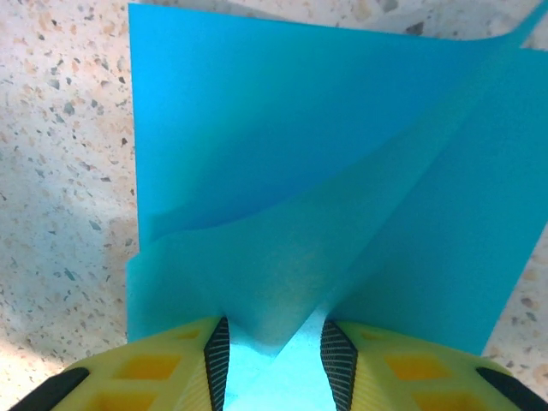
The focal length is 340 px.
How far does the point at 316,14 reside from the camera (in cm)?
6.5

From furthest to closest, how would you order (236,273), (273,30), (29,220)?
(29,220) → (236,273) → (273,30)

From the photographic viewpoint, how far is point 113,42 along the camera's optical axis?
0.264 ft

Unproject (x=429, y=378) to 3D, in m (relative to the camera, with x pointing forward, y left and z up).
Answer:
(0.061, -0.028, -0.031)

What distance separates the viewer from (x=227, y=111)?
0.253 ft

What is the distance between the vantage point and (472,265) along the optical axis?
0.238ft

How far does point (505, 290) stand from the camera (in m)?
0.072

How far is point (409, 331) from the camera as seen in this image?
0.271ft

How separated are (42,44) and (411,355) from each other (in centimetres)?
11.7

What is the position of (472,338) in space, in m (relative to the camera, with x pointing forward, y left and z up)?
(0.078, -0.046, -0.031)

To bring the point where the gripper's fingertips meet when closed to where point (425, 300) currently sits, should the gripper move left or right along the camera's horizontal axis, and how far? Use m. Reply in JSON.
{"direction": "right", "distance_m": 0.034}

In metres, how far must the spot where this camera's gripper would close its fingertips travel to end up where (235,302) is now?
0.015

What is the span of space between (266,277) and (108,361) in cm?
4.1

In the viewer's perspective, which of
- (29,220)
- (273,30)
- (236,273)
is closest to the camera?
(273,30)

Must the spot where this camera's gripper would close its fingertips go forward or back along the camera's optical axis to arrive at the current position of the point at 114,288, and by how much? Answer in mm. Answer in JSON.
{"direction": "forward", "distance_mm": 19}

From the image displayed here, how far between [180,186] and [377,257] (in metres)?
0.053

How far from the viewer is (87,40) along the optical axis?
0.271 feet

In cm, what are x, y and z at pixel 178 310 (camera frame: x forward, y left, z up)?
(10.4, 3.0, -3.1)

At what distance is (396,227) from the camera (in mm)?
75

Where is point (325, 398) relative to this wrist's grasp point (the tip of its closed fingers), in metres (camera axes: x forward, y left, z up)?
(0.007, -0.014, -0.023)

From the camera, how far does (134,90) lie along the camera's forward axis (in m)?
0.083

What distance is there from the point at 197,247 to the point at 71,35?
0.063 m

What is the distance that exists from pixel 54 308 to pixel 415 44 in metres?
0.145

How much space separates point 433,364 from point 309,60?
6.5cm

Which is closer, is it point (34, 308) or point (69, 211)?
point (69, 211)

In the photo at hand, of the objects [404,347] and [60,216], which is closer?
[404,347]
